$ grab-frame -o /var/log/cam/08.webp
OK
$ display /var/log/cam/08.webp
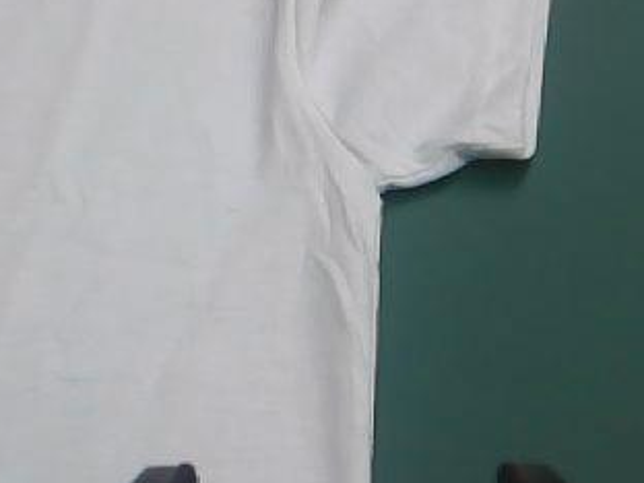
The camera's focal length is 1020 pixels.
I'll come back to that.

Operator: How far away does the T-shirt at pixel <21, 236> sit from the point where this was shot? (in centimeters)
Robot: 37.0 centimetres.
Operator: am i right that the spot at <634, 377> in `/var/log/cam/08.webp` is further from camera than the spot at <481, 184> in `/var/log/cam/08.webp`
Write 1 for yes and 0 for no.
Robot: 0
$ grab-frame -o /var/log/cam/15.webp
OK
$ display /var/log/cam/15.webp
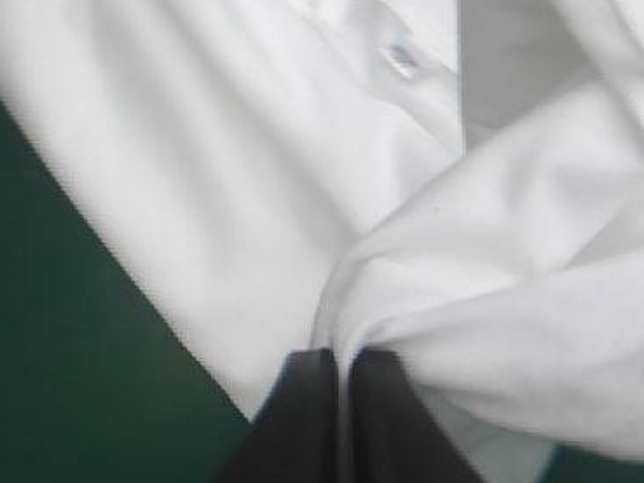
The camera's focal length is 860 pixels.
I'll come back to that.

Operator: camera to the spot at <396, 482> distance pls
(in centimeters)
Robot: 8.6 centimetres.
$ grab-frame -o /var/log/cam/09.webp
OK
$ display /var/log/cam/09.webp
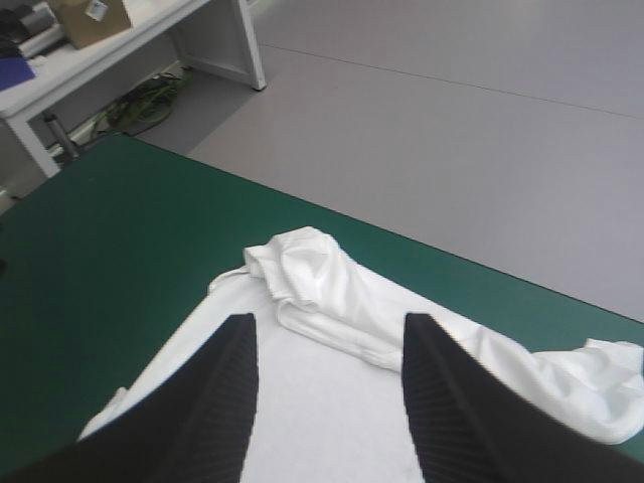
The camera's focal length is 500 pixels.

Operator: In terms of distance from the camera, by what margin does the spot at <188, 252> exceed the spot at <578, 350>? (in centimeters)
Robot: 20.3 centimetres.
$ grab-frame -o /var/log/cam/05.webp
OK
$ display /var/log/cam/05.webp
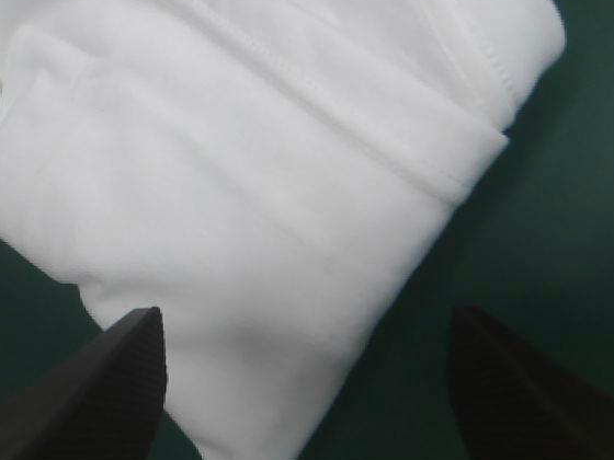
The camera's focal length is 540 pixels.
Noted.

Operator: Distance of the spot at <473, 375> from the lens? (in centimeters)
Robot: 10.8 centimetres.
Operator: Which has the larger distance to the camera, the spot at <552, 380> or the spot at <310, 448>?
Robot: The spot at <310, 448>.
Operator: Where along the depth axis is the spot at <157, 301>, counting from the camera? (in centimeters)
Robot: 19.8 centimetres.
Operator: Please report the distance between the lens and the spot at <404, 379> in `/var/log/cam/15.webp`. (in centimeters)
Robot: 10.8 centimetres.
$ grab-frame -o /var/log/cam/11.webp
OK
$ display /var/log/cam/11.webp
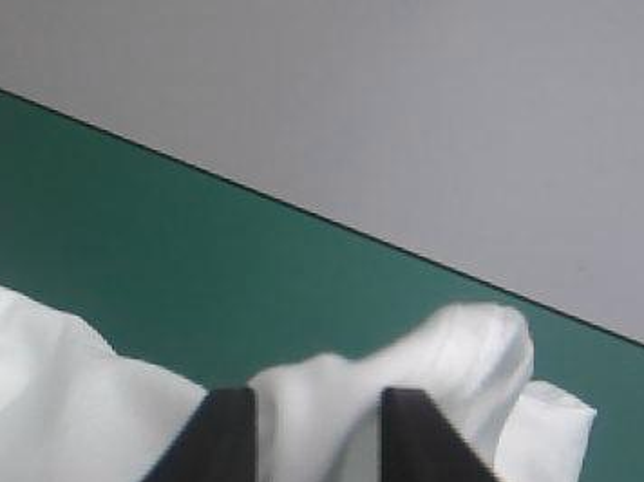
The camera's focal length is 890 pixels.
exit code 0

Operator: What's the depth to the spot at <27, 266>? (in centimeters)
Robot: 38.3 centimetres.
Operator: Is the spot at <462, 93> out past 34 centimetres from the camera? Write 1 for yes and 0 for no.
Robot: 1
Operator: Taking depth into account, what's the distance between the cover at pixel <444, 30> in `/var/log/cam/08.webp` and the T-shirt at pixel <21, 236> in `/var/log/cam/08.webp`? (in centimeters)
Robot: 19.3 centimetres.
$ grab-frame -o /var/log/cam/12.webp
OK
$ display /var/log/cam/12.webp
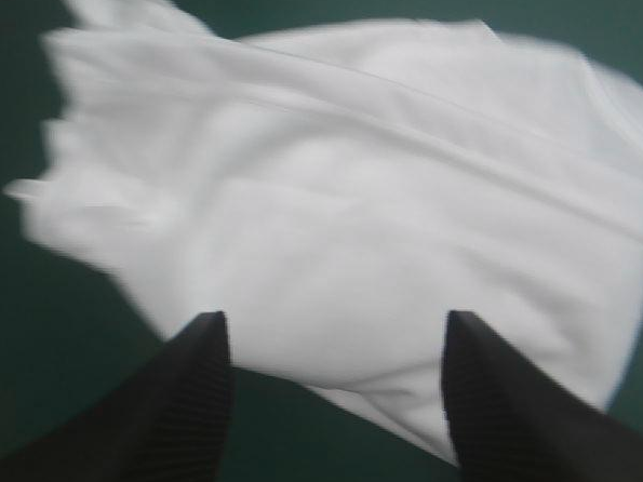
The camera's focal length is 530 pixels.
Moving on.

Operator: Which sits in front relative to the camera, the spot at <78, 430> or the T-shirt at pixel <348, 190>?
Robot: The spot at <78, 430>.
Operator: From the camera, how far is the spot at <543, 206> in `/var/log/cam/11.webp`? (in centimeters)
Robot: 42.8 centimetres.
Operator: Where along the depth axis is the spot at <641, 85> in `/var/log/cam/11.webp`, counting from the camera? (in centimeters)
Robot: 47.9 centimetres.
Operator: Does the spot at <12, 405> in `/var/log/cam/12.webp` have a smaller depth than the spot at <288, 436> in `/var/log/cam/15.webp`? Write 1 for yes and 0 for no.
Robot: 0
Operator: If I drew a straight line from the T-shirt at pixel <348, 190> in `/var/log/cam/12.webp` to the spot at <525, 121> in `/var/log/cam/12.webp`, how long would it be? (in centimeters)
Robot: 9.1 centimetres.
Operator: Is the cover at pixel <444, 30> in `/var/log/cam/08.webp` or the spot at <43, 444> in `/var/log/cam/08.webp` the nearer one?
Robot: The spot at <43, 444> in `/var/log/cam/08.webp`.
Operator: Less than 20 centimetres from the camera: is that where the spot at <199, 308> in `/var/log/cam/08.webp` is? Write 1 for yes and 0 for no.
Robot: 0
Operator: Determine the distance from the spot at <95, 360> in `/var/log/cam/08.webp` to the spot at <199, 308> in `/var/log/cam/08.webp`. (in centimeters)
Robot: 3.9 centimetres.
